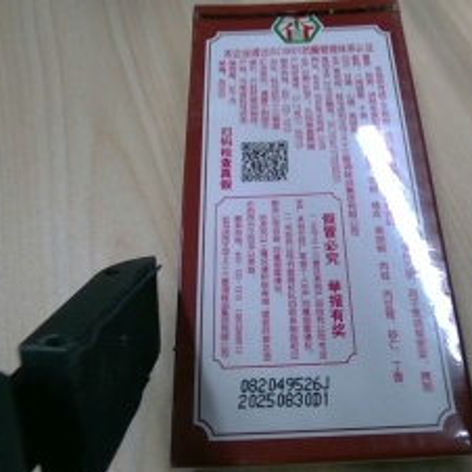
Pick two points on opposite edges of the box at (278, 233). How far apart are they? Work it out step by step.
Real size: about 5.6 cm
Opposite edges: (183, 237), (439, 228)
Apparent size = sqrt((439 - 183)^2 + (237 - 228)^2) = 256 px
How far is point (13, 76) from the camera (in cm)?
14.9
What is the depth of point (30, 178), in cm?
13.4
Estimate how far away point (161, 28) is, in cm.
15.6
